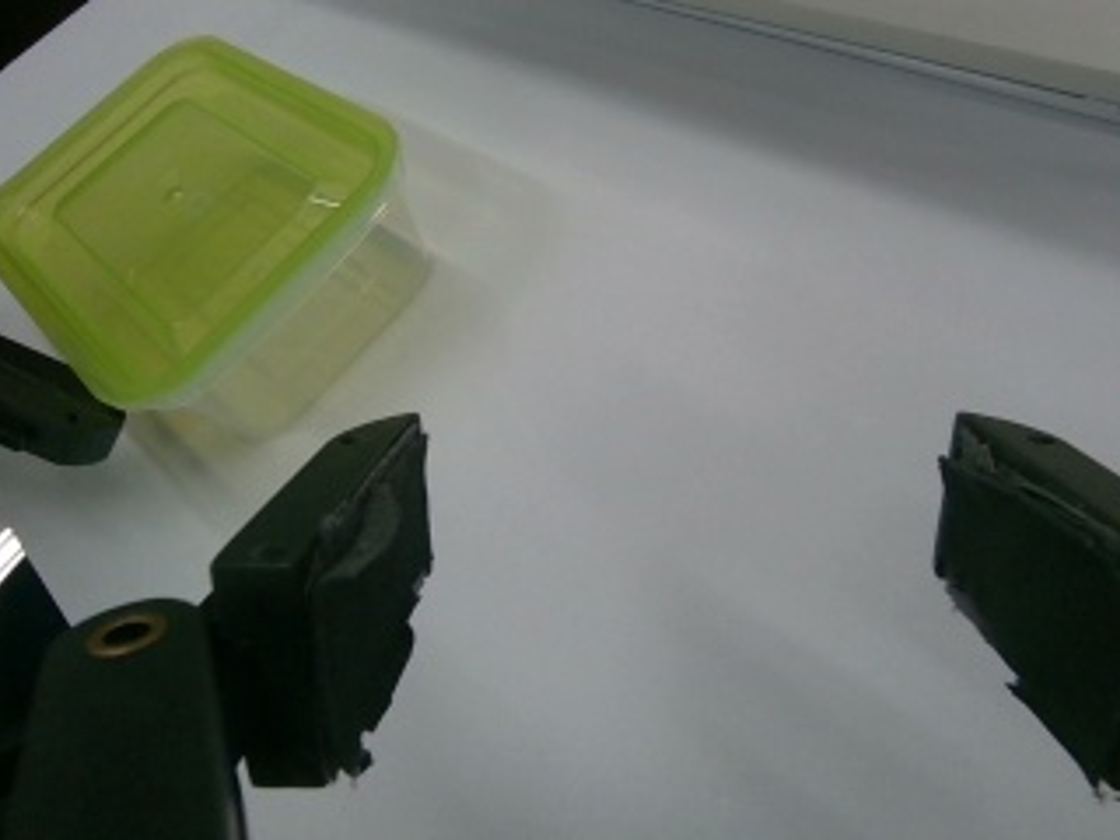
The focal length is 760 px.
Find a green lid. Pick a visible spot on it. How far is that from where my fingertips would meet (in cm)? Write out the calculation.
Where the fingertips would meet: at (677, 478), depth ≈ 11.2 cm
Green lid: at (159, 236), depth ≈ 23.1 cm
Ahead = object depth − fingertip depth = 23.1 − 11.2 = 11.9 cm
Right of the fingertips ≈ -14.9 cm
Down from the fingertips ≈ -6.5 cm
Total distance = √(ahead² + right² + down²) = √(11.9² + (-14.9)² + (-6.5)²) = 20.1 cm
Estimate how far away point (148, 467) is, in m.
0.252
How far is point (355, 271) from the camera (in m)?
0.269
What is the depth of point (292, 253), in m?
0.210
